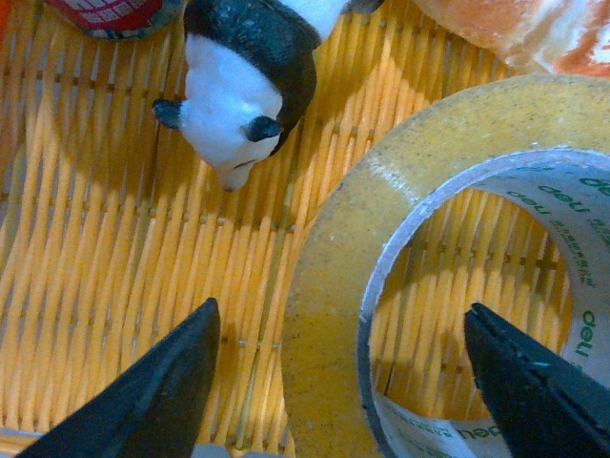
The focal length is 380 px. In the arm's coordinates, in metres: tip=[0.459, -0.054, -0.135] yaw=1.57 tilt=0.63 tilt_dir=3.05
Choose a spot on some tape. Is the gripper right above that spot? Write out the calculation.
Tape: at (324, 286)
Going straight down, the gripper lands at: (337, 314)
Gap right in the picture ~ -0.008 m
Gap up in the picture ~ 0.008 m
Picture right, in the arm's axes = (cos(yaw), sin(yaw)) = (cos(1.57), sin(1.57)) = (0.001, 1.000)
Picture up, in the arm's axes = (-sin(yaw), cos(yaw)) = (-1.000, 0.001)
Move = gap right * picture right + gap up * picture up = -0.008 * (0.001, 1.000) + 0.008 * (-1.000, 0.001) = (-0.008, -0.008) m
Target = tip + move = (0.459, -0.054) + (-0.008, -0.008) = (0.451, -0.062) m
Length of the move = sqrt((-0.008)**2 + (-0.008)**2) = 0.011 m
Lined up (within 0.02 m)? 0.011 < 0.02, so yes
